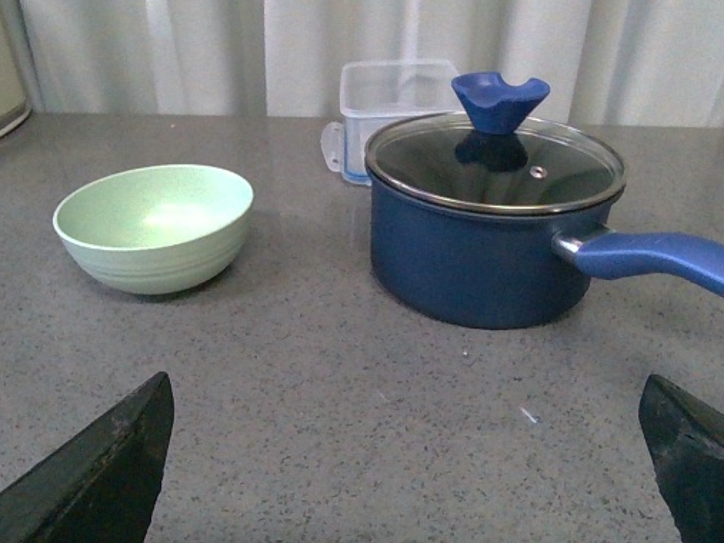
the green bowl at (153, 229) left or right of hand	left
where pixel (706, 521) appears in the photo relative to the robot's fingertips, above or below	below
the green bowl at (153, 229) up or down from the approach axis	down
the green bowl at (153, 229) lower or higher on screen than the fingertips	higher
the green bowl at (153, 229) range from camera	0.45 m
